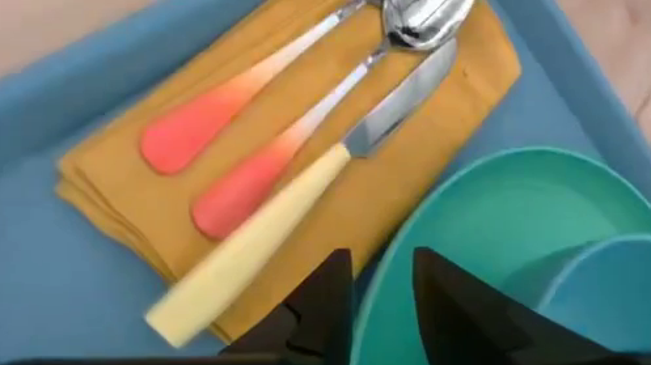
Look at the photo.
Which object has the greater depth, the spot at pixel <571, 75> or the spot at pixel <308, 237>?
the spot at pixel <571, 75>
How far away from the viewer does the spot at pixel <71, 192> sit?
15.7 centimetres
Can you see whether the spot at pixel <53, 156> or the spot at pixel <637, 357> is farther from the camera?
the spot at pixel <53, 156>
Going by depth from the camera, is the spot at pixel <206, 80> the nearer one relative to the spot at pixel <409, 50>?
yes
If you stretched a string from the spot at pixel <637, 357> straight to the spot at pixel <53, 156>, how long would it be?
18.2 centimetres
